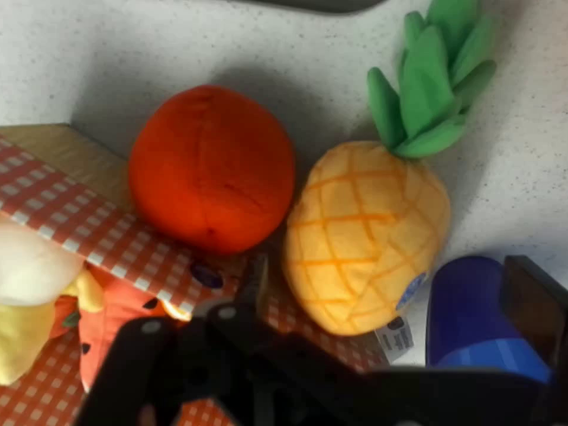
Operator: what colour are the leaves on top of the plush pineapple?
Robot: the leaves are green.
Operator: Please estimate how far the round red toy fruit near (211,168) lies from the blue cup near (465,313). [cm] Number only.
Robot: 14.6
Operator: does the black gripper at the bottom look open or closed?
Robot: it's hard to tell, since the gripper is dark and its fingers aren't clearly visible.
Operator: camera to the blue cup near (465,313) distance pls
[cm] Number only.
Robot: 21.8
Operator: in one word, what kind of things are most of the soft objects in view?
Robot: toys
